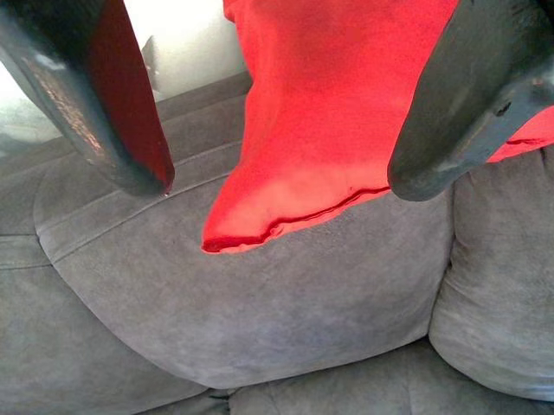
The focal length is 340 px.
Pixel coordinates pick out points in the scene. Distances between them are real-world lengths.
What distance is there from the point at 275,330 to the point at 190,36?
0.538m

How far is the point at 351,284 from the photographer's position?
1.415 ft

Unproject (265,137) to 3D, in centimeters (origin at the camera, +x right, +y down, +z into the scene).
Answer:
(-0.9, -4.5, 22.1)

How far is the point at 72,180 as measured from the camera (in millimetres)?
439

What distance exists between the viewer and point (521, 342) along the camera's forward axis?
16.77 inches

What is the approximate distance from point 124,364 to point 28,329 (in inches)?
6.05

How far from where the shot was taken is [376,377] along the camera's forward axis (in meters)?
0.659

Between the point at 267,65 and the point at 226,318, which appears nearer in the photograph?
the point at 267,65

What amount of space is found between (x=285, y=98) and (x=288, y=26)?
0.072m

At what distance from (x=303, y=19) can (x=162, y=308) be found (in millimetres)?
369

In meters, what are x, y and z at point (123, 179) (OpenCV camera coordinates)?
(-0.036, -0.007, 0.080)

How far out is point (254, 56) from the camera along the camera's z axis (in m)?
0.315

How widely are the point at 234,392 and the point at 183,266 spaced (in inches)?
19.67

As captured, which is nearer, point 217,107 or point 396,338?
point 217,107

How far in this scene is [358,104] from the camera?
0.195 m

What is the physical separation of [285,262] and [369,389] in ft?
1.382

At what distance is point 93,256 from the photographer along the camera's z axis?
0.405 meters

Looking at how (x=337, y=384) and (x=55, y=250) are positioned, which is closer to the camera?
(x=55, y=250)

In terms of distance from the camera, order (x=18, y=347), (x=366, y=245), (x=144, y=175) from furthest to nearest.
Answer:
(x=18, y=347), (x=366, y=245), (x=144, y=175)

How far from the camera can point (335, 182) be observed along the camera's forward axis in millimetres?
205

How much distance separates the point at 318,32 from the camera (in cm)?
22.1

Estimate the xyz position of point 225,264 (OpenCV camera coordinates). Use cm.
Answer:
(-6.1, 6.7, 39.5)

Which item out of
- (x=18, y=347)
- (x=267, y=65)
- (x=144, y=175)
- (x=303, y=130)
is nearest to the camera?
(x=144, y=175)
